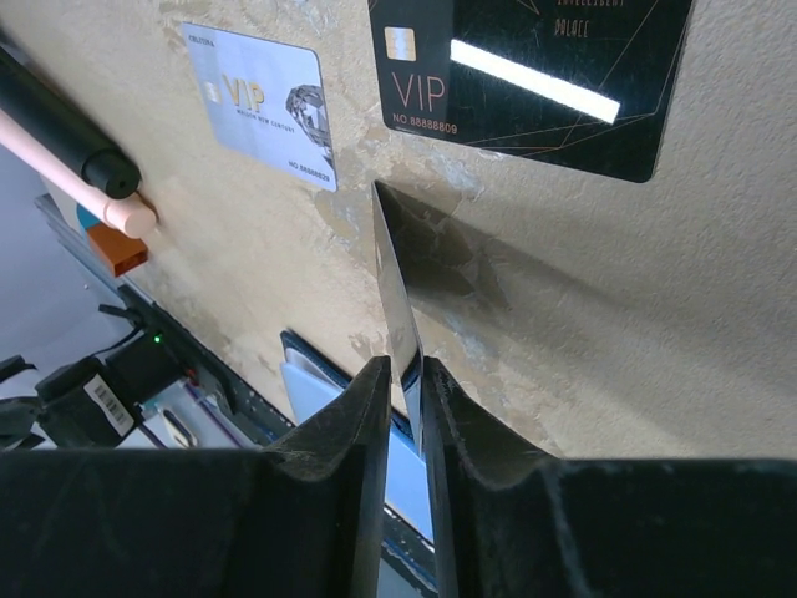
**Question:** What's the left-right separation from the fingertips to the black card seen at (557, 81)?
**Answer:** right: 1.5 inches

**Question:** How far from the camera would you say the black card seen at (557, 81) is?
**Answer:** 4.6 inches

